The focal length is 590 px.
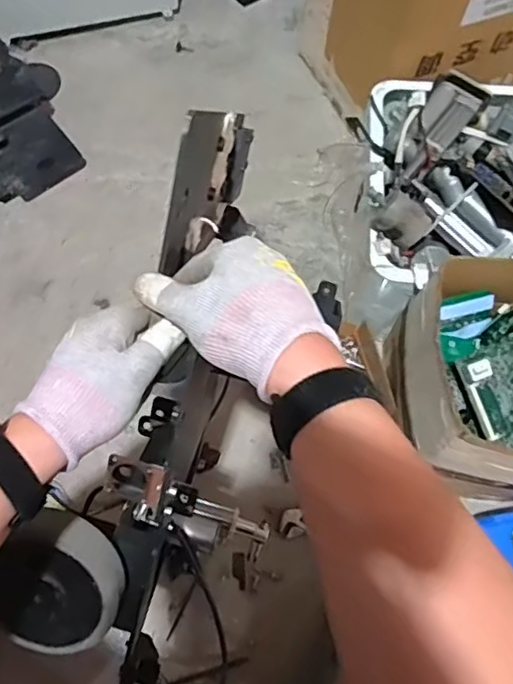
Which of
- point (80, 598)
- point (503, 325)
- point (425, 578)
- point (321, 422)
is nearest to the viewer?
point (425, 578)

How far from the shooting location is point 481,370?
0.762 metres

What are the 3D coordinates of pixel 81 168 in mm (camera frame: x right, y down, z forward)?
(-348, -344, 1139)

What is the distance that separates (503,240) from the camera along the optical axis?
2.728ft

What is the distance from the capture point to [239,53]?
131.5 centimetres

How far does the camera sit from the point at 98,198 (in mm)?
1110

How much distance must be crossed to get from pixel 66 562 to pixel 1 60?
1033 millimetres

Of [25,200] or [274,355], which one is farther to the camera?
[25,200]

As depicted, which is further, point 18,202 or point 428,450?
point 18,202

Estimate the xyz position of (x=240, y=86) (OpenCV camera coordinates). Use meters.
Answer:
(-0.036, -0.515, 1.191)

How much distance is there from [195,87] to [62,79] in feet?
1.094

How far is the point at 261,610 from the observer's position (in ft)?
2.770

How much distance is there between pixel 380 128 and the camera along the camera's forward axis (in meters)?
1.016

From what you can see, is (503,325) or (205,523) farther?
(503,325)

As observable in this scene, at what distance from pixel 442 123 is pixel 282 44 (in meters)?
0.591

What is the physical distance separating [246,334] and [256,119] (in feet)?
3.099

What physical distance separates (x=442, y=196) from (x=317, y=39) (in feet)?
1.757

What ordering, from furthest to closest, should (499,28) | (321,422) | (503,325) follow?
(499,28) > (503,325) > (321,422)

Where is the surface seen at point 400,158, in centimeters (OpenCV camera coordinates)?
(20.2, -26.3, 86.9)

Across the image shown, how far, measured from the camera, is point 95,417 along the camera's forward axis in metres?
0.376

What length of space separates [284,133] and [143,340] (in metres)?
0.900

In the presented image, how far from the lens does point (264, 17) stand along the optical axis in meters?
1.351

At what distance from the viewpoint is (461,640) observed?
26.6 cm
